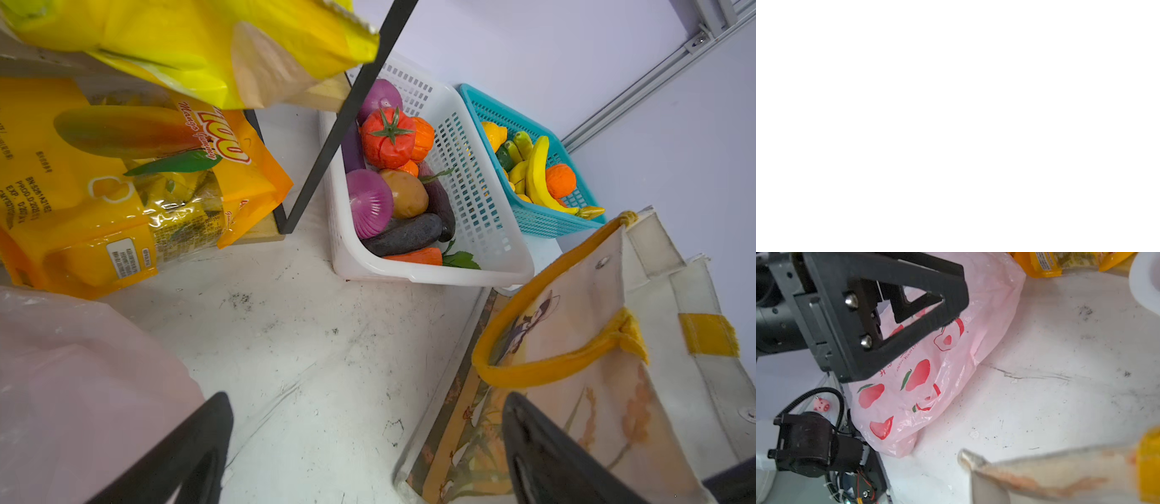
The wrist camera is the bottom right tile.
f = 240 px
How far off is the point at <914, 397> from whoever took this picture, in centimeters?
36.8
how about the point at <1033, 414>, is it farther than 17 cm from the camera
Yep
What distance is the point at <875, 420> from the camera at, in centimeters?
39.3
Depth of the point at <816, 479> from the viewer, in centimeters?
54.1
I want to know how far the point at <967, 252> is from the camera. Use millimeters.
422
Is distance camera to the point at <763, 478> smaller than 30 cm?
Nope
